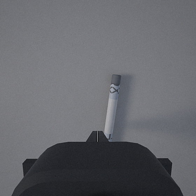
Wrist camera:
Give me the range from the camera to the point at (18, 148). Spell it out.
eighteen centimetres

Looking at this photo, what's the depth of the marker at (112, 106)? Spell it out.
sixteen centimetres

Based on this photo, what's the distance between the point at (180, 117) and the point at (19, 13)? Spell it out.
twenty-six centimetres

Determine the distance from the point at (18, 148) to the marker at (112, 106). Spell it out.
sixteen centimetres

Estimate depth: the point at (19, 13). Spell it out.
fifteen centimetres

